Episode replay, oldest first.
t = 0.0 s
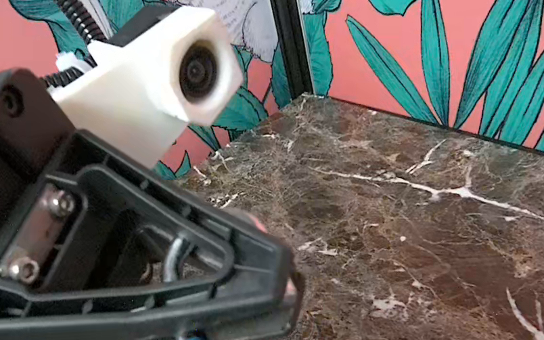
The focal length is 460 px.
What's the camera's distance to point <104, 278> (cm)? 13.1 centimeters
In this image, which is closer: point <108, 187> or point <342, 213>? Point <108, 187>
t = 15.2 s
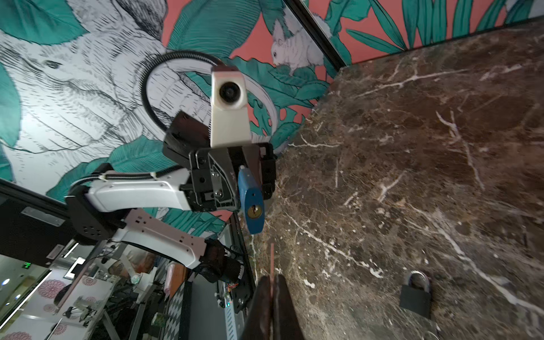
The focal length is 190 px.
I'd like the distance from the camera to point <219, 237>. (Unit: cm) 82.8 centimeters
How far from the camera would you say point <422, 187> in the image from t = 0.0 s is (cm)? 52.6 centimeters
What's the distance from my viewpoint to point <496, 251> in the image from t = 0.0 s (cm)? 42.6 centimeters
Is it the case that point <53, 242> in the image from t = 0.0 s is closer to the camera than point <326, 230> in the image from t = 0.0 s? Yes
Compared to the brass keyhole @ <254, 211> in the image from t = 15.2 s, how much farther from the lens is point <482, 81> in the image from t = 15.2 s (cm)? 18.5 centimeters
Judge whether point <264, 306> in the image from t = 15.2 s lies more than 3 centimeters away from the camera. Yes
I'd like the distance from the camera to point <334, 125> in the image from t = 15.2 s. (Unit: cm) 59.7 centimeters
